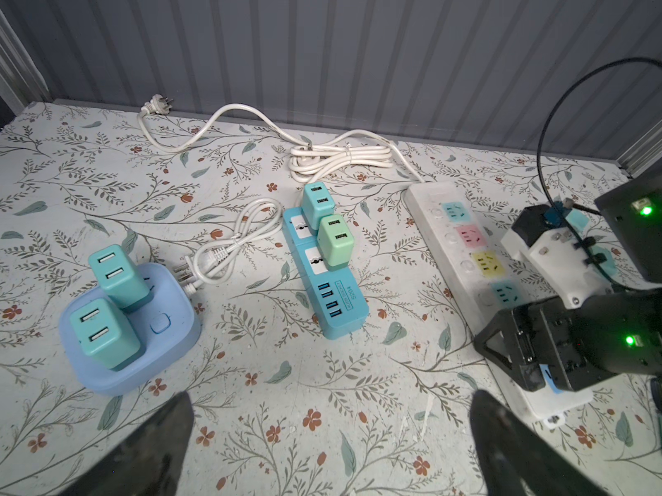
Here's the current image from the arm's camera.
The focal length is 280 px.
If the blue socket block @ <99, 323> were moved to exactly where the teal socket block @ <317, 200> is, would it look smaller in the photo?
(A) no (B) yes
(B)
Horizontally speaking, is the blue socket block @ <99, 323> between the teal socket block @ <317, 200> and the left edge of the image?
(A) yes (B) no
(A)
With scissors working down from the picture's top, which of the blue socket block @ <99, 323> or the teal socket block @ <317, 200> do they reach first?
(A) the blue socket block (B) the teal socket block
(B)
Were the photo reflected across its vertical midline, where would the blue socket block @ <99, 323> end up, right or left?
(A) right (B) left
(A)
